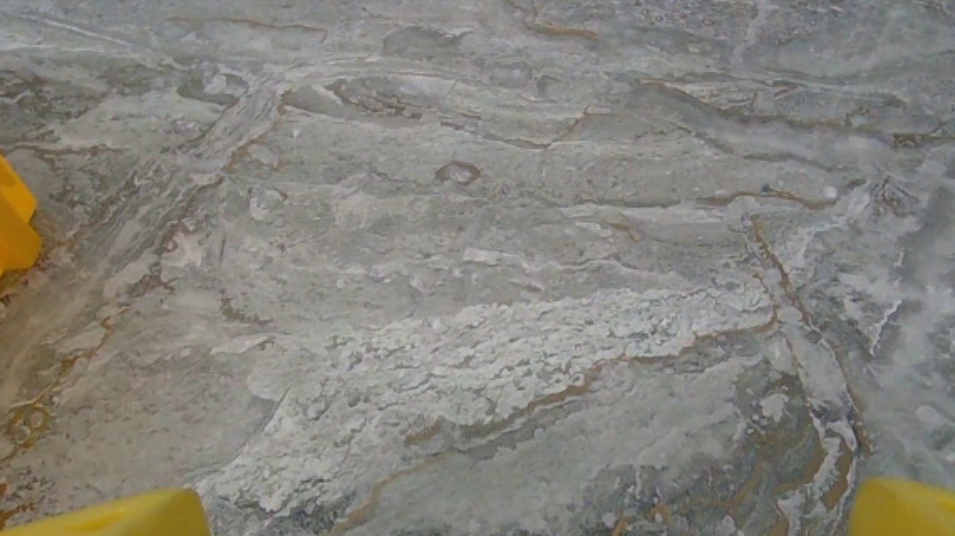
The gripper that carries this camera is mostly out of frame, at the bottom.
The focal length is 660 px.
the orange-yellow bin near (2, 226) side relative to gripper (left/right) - left
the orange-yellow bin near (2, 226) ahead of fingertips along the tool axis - 3.9in
